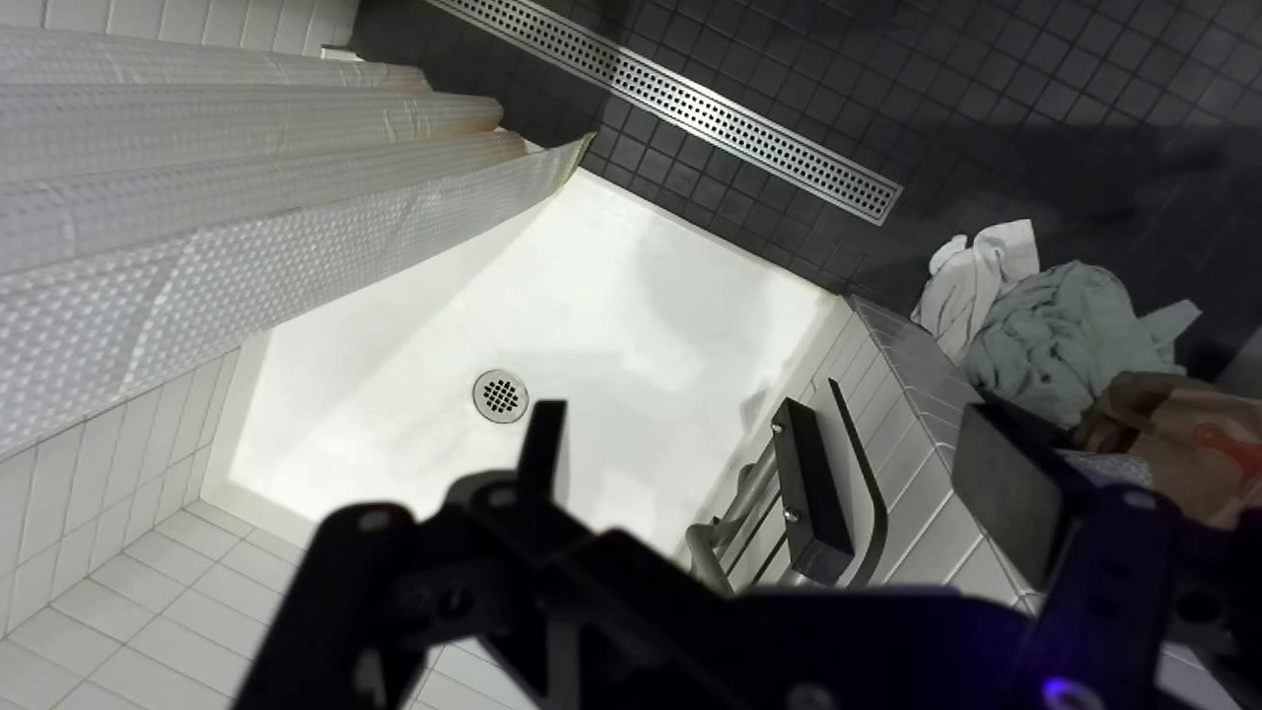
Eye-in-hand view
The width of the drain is 0.12 m.
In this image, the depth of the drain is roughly 1.49 m.
